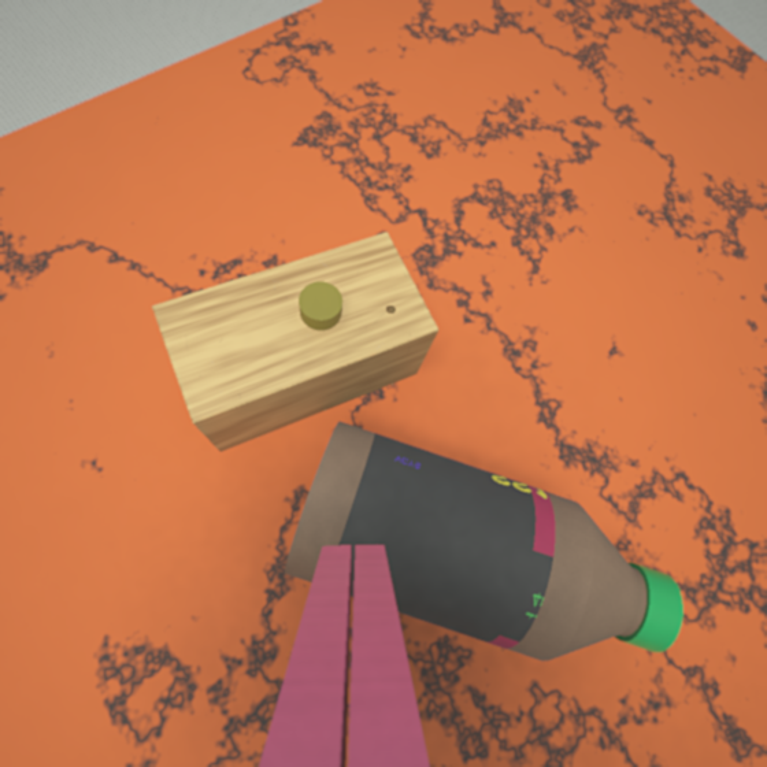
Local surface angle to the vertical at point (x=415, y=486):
70°
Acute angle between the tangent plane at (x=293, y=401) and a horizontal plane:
90°
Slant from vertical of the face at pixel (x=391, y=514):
88°
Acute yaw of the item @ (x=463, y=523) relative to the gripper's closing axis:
19°
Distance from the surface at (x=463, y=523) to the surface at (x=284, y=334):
9.8cm
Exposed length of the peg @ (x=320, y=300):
0.9cm
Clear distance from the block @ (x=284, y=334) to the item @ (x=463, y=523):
1.6cm
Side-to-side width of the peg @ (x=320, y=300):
1.7cm
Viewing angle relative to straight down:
21°
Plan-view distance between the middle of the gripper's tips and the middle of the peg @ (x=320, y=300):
9.4cm
